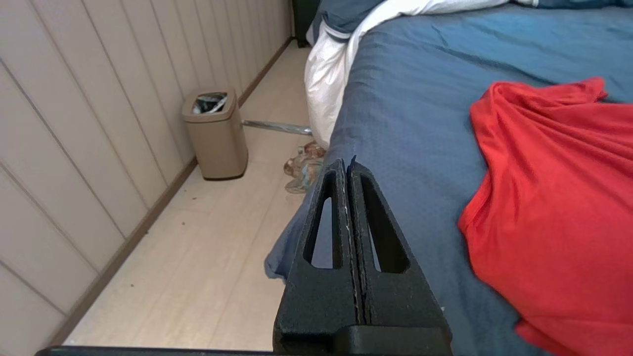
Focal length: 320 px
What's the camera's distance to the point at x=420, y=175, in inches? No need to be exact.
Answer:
16 inches
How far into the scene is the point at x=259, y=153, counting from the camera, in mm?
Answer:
1489 millimeters
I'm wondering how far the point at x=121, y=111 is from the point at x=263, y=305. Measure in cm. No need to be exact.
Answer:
78 centimeters
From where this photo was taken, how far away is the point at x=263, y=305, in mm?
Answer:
1040 millimeters
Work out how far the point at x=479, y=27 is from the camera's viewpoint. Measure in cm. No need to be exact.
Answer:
68 centimeters
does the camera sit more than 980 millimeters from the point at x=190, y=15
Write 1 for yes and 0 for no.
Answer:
1
